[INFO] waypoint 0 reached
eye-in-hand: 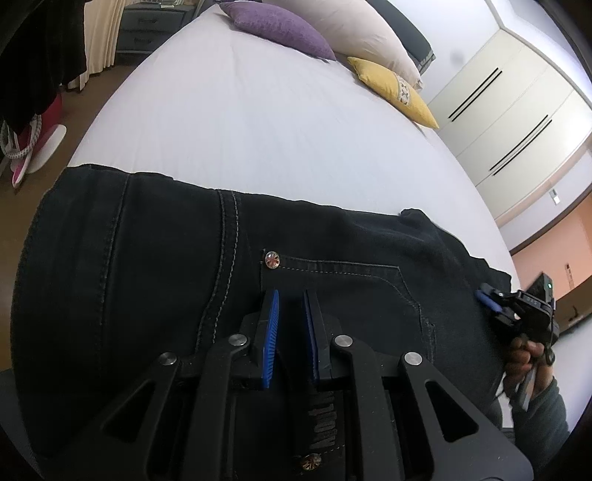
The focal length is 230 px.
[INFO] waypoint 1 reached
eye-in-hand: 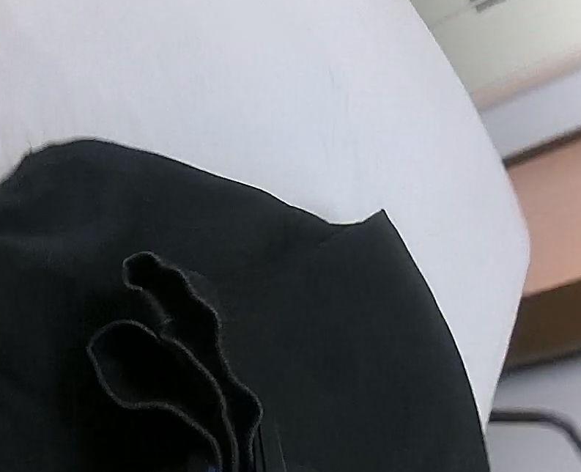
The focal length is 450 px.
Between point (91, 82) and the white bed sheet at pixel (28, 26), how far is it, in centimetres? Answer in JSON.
{"answer_cm": 5}
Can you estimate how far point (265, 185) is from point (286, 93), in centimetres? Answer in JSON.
{"answer_cm": 12}
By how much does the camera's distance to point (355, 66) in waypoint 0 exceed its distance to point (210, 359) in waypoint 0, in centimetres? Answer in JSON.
{"answer_cm": 72}
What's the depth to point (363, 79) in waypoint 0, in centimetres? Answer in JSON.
{"answer_cm": 69}
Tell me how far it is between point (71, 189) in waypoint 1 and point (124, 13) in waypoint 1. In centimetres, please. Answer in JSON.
{"answer_cm": 16}
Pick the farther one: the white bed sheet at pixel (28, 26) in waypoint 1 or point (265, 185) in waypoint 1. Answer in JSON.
{"answer": "point (265, 185) in waypoint 1"}
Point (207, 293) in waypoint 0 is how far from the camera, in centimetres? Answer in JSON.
{"answer_cm": 11}
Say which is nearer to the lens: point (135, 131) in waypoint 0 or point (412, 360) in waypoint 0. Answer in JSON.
{"answer": "point (412, 360) in waypoint 0"}
